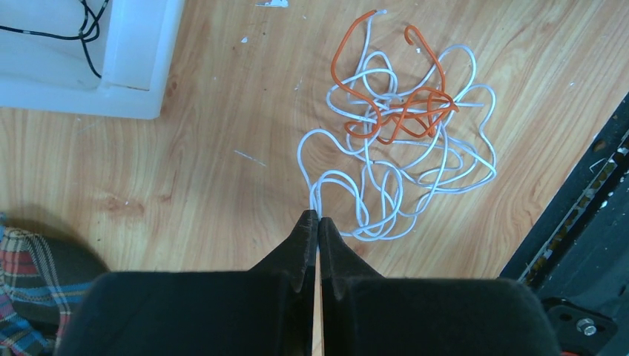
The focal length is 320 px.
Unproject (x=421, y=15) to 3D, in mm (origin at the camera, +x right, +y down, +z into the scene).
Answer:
(59, -96, 184)

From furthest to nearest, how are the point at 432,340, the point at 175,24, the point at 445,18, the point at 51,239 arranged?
1. the point at 51,239
2. the point at 445,18
3. the point at 175,24
4. the point at 432,340

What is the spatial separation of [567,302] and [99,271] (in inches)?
14.40

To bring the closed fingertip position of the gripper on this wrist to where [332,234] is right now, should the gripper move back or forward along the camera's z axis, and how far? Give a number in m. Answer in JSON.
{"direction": "back", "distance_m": 0.036}

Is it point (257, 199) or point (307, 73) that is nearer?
point (307, 73)

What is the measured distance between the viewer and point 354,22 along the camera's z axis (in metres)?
0.18

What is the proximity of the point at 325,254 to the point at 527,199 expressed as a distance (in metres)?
0.20

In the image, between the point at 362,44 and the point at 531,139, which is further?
the point at 531,139

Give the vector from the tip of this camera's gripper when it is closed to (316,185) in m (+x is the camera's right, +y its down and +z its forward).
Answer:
(-0.002, -0.015, 0.069)

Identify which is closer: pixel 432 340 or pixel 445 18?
pixel 432 340

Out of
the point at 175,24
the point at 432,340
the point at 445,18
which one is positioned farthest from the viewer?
the point at 445,18

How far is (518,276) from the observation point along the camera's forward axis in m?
0.28

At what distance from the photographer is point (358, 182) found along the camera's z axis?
0.719ft

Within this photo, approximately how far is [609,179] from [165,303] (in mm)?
308

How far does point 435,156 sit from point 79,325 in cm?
21.2

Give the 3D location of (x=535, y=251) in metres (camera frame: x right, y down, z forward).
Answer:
(0.184, 0.060, 0.271)

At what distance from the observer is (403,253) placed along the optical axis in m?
0.24

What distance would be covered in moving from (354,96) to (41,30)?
17.4 centimetres

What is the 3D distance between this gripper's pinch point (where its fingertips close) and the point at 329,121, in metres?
0.08

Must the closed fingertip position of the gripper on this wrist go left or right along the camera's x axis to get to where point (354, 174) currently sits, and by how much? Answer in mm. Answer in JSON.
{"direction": "right", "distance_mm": 24}

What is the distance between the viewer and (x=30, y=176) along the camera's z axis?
0.681ft

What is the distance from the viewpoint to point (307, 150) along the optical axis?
0.688 feet

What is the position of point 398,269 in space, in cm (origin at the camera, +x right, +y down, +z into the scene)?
(6.1, 6.8, 24.7)

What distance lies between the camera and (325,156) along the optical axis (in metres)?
0.21

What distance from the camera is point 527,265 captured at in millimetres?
275

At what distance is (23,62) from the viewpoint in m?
0.13

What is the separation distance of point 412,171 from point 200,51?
15.3cm
